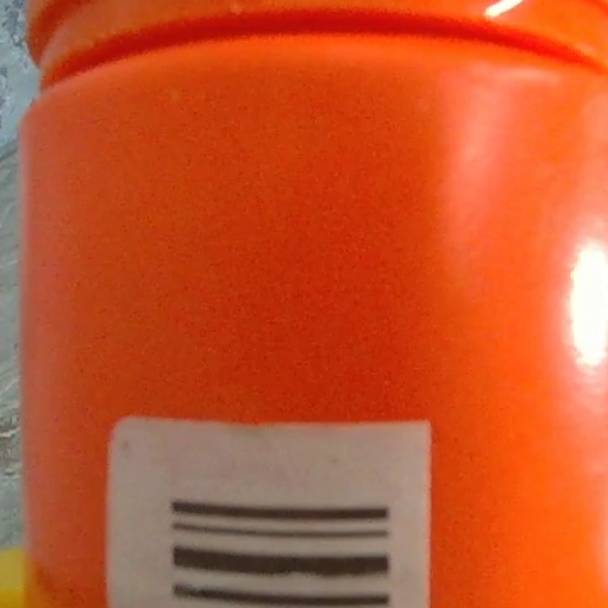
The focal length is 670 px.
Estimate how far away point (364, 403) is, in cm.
4.6
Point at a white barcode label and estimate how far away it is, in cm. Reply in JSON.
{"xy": [266, 544], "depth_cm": 4.7}
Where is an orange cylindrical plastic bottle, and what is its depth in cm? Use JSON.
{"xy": [334, 138], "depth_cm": 4.4}
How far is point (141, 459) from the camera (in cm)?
4.8
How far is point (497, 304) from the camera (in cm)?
4.6
